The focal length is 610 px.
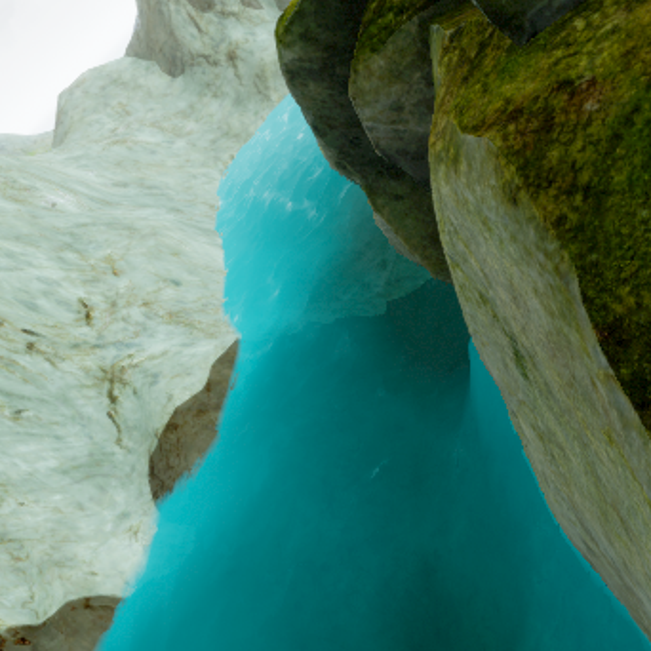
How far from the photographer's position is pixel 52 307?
60.9ft

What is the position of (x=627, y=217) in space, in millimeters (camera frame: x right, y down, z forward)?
(1501, -540, 2891)

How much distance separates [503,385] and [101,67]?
3695cm

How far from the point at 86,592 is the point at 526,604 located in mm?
9290

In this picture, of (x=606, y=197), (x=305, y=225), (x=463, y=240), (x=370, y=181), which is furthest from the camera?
(x=305, y=225)

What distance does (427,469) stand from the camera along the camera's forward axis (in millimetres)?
14818

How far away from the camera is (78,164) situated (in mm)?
27665

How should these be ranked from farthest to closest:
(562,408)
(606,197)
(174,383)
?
(174,383), (562,408), (606,197)

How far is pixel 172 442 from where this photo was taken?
16139 millimetres

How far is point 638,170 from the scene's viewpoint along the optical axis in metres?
2.85

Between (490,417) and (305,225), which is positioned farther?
(305,225)

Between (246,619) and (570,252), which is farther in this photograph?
(246,619)

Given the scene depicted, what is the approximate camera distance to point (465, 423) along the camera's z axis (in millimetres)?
14120

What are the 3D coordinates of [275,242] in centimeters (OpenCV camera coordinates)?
(-207, -360, 2550)

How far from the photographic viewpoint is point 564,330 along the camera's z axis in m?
3.57

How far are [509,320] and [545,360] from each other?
65cm

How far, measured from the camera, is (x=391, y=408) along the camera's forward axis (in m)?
16.8

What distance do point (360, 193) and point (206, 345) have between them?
45.5 feet

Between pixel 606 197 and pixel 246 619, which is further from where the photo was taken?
pixel 246 619

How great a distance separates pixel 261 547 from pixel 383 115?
10.9 meters

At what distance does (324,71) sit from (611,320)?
651 cm

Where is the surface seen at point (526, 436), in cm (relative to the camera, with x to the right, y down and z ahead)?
(215, 114, 658)

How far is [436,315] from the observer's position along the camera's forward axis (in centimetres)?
2100
